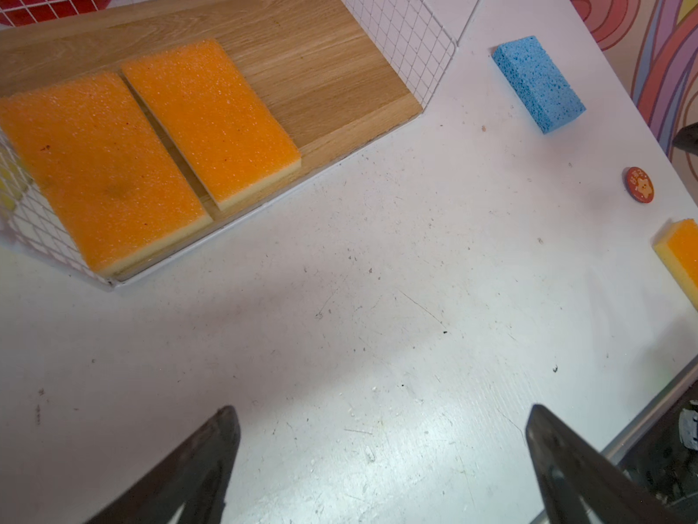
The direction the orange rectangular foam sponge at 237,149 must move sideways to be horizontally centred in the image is right.
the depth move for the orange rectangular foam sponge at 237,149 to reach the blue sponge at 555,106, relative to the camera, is farther
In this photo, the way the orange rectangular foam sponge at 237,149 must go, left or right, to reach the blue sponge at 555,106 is right.
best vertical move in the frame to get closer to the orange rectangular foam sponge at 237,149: up
